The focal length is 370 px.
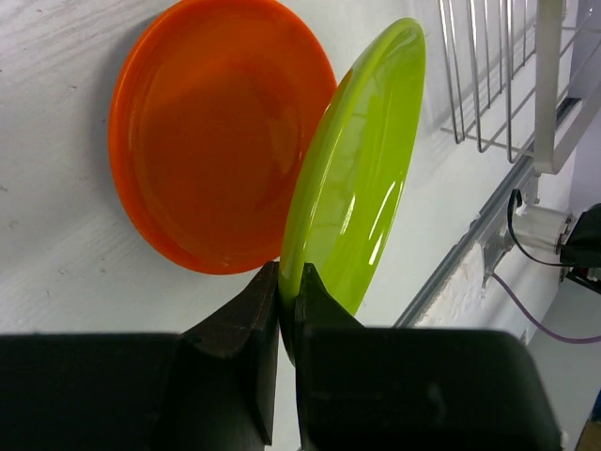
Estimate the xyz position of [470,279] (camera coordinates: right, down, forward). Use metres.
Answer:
(0.254, 0.074, 0.553)

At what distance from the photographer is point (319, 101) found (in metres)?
0.24

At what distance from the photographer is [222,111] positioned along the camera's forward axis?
204mm

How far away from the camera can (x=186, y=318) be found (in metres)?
0.23

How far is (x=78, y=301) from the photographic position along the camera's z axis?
186 millimetres

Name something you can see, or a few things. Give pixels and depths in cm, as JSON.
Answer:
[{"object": "orange plate", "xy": [211, 140], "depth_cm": 20.5}]

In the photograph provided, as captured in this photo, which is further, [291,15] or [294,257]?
[291,15]

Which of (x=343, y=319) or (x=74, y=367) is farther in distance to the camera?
(x=343, y=319)

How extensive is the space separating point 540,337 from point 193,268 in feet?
3.69

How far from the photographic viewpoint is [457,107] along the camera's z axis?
0.40 metres

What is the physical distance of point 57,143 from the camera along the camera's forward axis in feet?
0.53

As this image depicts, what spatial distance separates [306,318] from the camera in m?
0.09

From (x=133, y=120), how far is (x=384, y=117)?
0.12m

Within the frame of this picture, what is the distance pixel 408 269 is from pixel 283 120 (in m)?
0.26

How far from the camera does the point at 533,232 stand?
0.55m

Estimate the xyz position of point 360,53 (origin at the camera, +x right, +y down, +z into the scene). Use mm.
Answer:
(42, -132, 271)

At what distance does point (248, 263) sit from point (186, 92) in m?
0.10

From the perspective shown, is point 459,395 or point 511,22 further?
point 511,22
